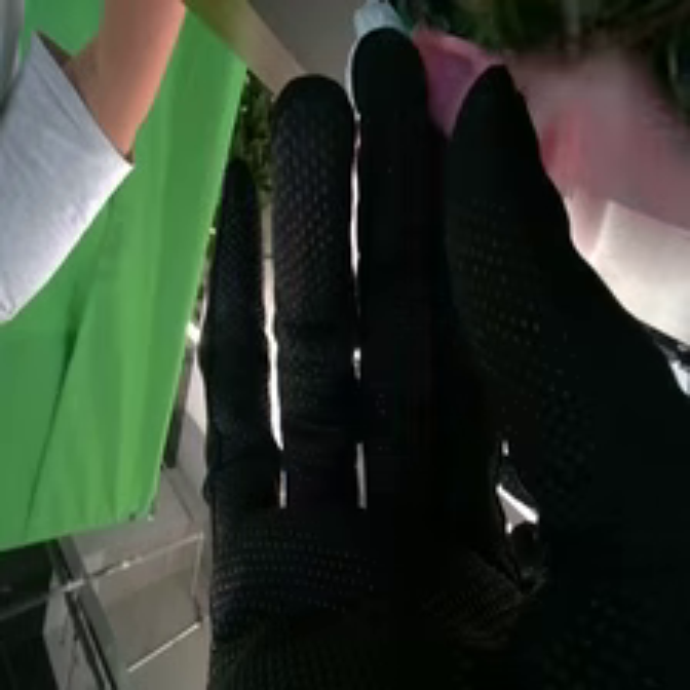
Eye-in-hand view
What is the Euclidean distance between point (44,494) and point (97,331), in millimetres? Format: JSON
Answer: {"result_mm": 255}
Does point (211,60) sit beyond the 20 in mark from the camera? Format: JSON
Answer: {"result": true}
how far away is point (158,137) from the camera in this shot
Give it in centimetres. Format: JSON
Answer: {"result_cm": 77.8}
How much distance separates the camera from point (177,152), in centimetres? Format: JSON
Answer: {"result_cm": 80.3}
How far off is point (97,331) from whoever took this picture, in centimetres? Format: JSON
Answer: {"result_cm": 82.8}
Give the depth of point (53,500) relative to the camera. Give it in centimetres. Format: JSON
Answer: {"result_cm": 84.8}
